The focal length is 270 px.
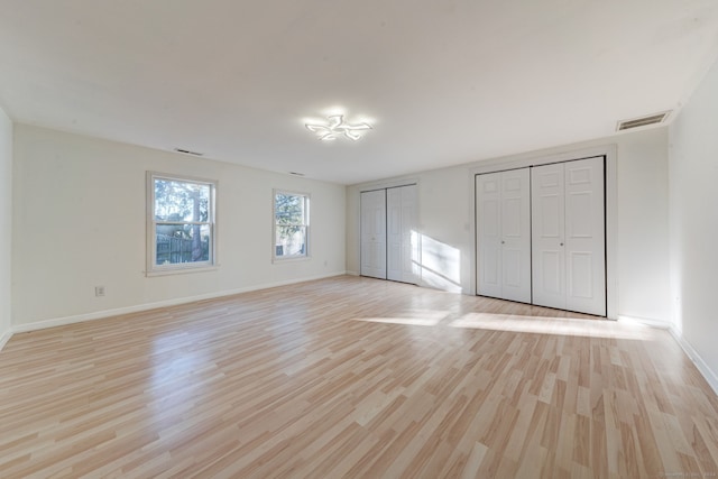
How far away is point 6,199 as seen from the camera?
2.98m

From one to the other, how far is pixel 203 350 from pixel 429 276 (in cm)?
428

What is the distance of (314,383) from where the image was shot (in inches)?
83.9

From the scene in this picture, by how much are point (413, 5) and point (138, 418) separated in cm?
297

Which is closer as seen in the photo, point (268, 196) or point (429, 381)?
point (429, 381)

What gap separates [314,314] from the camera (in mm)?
3889

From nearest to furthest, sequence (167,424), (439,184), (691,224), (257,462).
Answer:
1. (257,462)
2. (167,424)
3. (691,224)
4. (439,184)

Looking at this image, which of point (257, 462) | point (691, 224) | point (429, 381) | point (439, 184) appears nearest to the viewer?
point (257, 462)

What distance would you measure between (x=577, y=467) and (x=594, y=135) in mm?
3878

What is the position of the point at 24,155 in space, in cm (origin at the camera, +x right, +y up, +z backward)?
(-397, 100, -325)

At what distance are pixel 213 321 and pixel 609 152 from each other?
568 cm

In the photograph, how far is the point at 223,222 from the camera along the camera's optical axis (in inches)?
198

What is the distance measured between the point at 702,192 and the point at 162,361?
487 centimetres

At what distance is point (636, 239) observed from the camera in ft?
11.4

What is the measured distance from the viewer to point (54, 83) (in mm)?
2359

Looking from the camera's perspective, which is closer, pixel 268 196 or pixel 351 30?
pixel 351 30

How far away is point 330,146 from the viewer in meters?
4.03

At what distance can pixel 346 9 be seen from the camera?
1571mm

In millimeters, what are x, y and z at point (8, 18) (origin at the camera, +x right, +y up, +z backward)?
(-2076, 1309, -1624)

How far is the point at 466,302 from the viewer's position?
458cm

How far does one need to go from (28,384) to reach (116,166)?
2.90m

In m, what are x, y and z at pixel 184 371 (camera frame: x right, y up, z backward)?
(-1.47, -1.11, -2.31)

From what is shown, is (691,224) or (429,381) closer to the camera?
(429,381)
